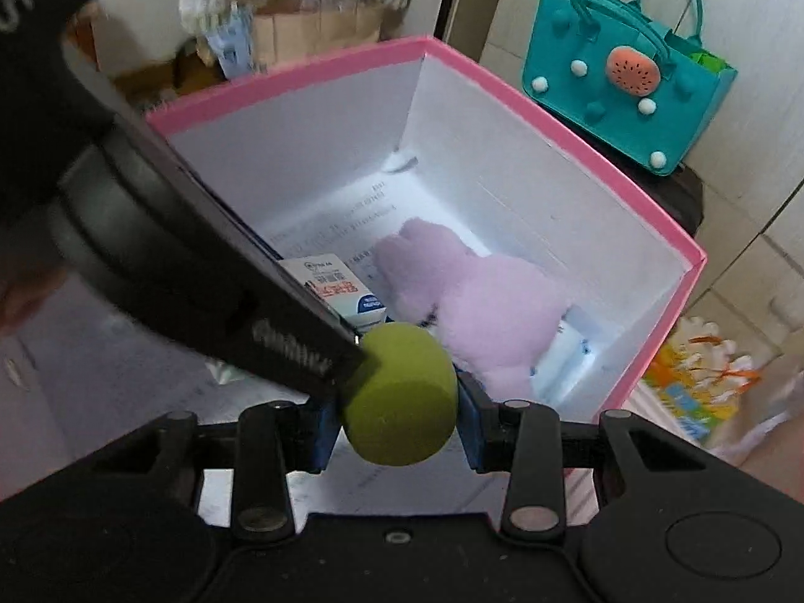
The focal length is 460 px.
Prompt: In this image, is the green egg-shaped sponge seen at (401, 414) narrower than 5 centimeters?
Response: yep

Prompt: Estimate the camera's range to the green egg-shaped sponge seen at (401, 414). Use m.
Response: 0.124 meters

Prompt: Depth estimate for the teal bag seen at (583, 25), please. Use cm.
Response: 56.9 centimeters

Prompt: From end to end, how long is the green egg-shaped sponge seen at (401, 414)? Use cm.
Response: 4.2 centimeters

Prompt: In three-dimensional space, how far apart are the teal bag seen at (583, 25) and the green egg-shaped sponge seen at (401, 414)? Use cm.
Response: 67.0 centimeters

